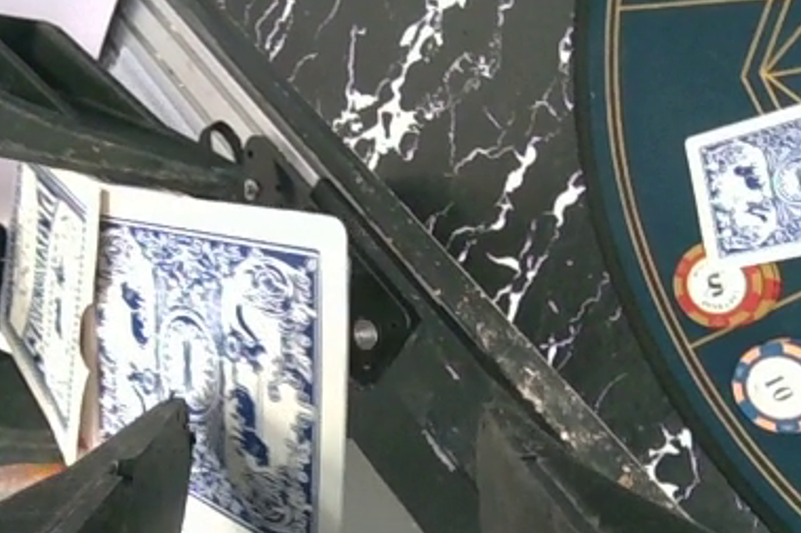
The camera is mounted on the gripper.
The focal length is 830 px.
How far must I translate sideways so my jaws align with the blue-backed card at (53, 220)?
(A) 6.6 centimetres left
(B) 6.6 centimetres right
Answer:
A
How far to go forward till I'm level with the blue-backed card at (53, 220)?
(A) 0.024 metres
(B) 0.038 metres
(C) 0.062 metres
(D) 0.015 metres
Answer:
C
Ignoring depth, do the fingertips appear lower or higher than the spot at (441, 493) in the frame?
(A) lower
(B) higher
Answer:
B
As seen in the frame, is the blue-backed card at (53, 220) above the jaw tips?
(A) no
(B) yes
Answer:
B
